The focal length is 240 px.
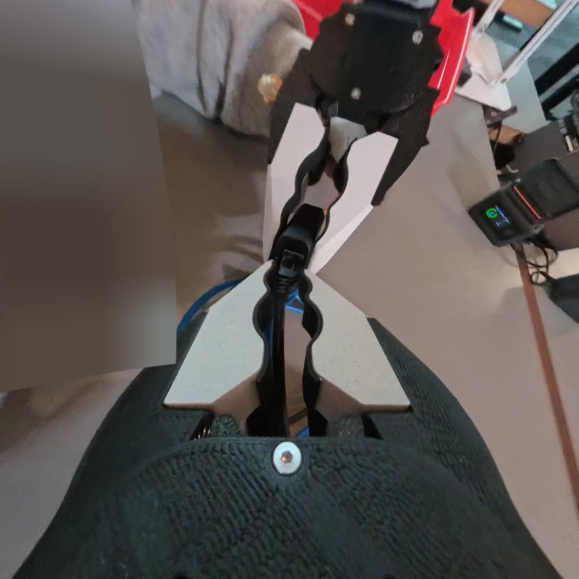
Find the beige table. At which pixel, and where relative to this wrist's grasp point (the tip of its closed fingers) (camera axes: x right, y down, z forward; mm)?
[408, 312], offset (147, 42, 146)

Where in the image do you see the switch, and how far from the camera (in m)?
(302, 228), 0.153 m

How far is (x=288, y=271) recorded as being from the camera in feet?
0.464

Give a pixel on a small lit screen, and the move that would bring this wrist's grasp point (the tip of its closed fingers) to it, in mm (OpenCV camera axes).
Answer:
(498, 216), offset (296, -89, 191)

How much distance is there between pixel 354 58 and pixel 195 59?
192 millimetres

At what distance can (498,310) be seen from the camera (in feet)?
1.109

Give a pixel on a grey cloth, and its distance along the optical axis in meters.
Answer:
(219, 62), 0.239 meters

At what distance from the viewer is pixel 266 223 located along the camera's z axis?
6.50 inches

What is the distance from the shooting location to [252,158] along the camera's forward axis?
300mm

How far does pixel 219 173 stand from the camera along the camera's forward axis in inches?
11.13

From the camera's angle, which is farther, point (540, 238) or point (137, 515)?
point (540, 238)

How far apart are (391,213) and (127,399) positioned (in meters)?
0.353

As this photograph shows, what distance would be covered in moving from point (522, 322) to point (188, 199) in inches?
18.51

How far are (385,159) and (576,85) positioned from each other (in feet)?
8.469

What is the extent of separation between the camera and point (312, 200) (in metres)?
0.308

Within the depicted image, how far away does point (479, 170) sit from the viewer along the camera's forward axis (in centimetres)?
41.0

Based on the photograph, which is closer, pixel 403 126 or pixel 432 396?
pixel 432 396

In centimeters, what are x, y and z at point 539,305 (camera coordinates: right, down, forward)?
(37.1, 2.4, 36.1)

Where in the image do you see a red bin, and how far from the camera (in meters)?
(451,47), 0.331 meters

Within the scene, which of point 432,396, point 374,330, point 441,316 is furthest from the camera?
point 441,316

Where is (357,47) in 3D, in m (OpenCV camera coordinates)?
(0.040, -0.141, 0.142)

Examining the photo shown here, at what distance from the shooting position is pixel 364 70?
0.465 feet
